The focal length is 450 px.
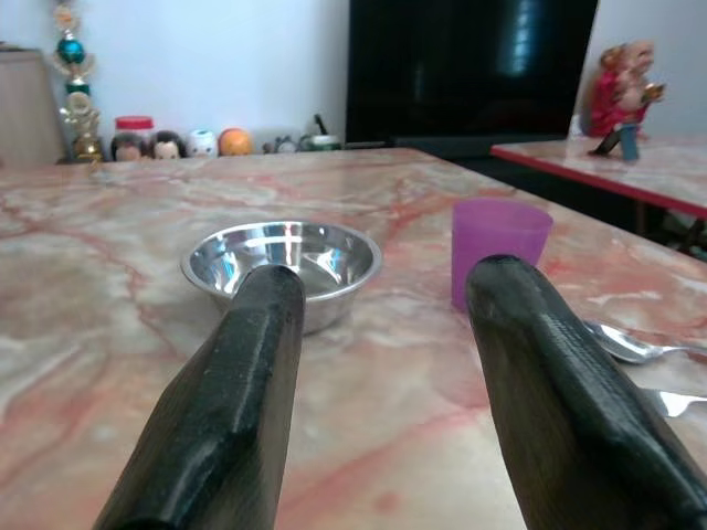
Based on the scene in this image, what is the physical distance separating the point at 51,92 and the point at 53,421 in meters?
1.28

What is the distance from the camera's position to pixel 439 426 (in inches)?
9.81

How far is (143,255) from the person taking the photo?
44.1 cm

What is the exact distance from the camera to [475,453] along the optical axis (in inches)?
9.19

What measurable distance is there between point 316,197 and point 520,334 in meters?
0.57

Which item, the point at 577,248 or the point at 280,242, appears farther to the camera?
the point at 577,248

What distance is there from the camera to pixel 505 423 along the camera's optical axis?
0.274 feet

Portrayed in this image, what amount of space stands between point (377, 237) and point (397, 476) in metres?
0.31

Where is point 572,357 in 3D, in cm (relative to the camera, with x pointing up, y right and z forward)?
(-1.4, 3.1, 6.5)

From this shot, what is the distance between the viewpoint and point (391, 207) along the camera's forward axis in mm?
603

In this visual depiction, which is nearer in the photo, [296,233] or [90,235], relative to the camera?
[296,233]

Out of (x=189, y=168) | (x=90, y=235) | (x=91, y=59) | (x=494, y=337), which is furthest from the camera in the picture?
(x=91, y=59)

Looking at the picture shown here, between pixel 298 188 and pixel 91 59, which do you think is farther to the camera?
pixel 91 59

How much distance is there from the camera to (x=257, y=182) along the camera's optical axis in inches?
27.36

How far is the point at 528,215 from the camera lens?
0.35 meters

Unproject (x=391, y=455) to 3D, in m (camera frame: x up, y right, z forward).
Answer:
(-0.100, 0.017, 0.230)

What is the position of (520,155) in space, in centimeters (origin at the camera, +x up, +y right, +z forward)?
(23.9, 36.1, 98.9)

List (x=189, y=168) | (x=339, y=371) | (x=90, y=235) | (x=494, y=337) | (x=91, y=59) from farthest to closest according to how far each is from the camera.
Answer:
(x=91, y=59) → (x=189, y=168) → (x=90, y=235) → (x=339, y=371) → (x=494, y=337)

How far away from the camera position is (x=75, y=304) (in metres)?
0.36

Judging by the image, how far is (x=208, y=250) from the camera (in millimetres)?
343

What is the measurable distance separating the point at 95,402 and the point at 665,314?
1.407 feet

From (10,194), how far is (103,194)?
121mm

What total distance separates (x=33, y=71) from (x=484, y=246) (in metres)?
1.22
